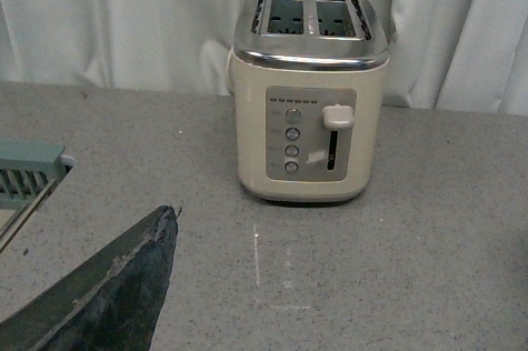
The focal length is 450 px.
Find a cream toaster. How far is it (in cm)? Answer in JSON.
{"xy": [309, 57], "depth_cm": 39.6}
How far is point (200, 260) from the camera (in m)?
0.43
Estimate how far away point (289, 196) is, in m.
0.48
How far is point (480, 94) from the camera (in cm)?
68.7
